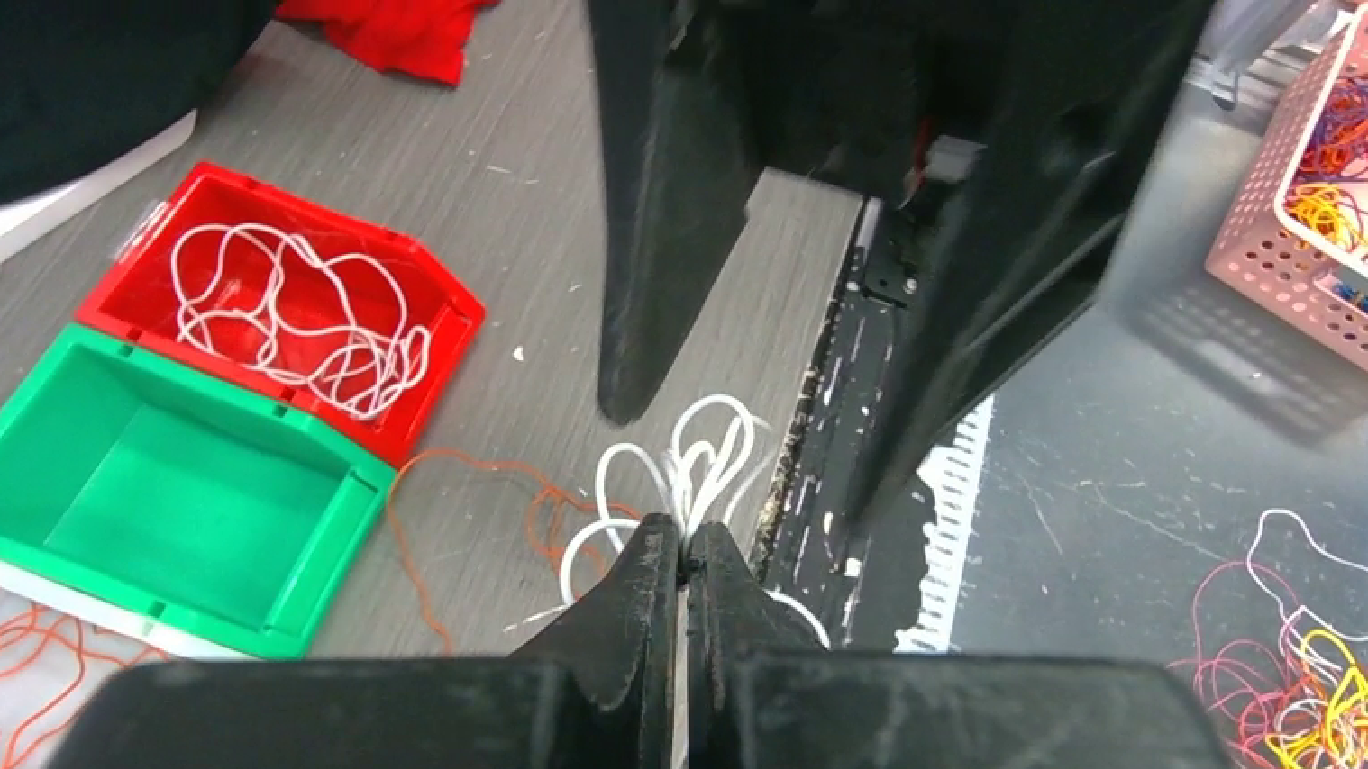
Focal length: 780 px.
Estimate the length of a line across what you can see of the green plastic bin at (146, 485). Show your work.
Real size ≈ 12.1 cm
Opposite edges: (114, 603), (204, 375)
Size in pixels = √((204 − 114)² + (603 − 375)²) = 245 px
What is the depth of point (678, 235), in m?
0.162
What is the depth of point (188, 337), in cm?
46.9
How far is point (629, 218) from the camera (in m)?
0.150
